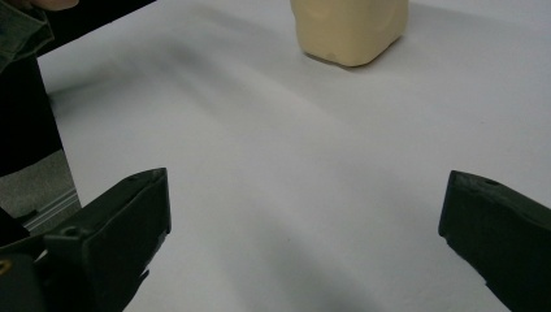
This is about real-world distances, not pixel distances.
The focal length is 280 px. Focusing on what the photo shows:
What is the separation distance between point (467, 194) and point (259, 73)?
0.771 ft

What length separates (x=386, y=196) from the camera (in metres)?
0.169

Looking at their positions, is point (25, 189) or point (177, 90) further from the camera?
point (25, 189)

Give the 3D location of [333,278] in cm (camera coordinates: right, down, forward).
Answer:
(3.1, 6.4, 14.7)

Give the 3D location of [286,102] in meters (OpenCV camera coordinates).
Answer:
(0.010, -0.046, 0.244)

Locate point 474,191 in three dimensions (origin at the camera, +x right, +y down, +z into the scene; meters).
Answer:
(0.052, 0.009, 0.073)

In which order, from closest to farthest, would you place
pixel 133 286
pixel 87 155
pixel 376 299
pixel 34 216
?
pixel 133 286
pixel 376 299
pixel 87 155
pixel 34 216

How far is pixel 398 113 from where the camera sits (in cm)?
20.7

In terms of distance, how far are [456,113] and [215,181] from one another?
0.177 m

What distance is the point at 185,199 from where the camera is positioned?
204 mm

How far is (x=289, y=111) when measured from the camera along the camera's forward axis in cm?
23.7

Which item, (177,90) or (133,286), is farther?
(177,90)

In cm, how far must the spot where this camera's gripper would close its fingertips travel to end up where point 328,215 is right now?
6.9

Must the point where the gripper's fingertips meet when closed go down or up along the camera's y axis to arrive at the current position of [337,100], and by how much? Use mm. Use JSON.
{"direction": "up", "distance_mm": 51}

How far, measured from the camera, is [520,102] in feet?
0.614

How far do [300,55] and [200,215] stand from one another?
184 mm

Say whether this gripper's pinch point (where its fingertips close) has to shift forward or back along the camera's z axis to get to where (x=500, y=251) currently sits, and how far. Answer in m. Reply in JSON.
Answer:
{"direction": "back", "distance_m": 0.044}

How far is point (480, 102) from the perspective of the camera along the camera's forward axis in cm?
19.5

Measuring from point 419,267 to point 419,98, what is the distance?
4.98 inches

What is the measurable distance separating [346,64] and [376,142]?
0.088 meters

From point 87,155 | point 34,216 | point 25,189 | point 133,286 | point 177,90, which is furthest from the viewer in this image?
point 25,189

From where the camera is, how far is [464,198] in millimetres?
76

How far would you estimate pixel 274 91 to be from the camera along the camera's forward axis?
10.09 inches

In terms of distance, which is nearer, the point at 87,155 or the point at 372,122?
the point at 372,122

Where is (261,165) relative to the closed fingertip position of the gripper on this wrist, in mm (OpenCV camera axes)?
(-18, 1, 94)

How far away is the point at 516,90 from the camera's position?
19.4 centimetres

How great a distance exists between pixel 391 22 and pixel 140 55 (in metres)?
0.310
